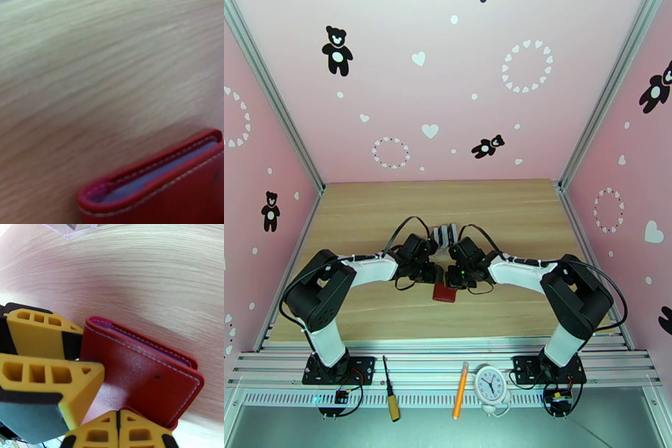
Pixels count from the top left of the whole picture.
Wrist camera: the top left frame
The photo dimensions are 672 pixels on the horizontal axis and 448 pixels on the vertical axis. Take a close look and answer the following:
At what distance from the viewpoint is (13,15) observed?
72 millimetres

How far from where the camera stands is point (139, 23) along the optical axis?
0.308 feet

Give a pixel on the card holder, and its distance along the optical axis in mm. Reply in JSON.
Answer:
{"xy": [170, 198], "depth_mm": 91}

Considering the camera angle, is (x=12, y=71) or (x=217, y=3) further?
(x=217, y=3)

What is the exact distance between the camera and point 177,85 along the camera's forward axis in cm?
10.6

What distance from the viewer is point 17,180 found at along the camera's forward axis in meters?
0.08

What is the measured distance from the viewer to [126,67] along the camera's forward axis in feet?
0.31

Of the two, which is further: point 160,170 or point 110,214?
point 160,170

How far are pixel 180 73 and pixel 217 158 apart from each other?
36 millimetres

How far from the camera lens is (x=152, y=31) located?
97 millimetres

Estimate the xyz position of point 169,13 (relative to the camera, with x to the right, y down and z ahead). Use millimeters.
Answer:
(21, -36, 100)

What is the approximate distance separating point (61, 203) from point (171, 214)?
0.124ft

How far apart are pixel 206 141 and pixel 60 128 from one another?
0.06 metres

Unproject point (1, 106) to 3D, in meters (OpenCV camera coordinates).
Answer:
(-0.030, -0.001, 0.074)

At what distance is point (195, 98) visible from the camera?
11.3 centimetres

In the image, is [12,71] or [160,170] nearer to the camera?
[12,71]

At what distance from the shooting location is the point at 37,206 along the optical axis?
0.08 m

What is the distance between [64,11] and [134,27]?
2.5cm

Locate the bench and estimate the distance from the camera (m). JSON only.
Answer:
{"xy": [49, 96], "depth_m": 0.081}
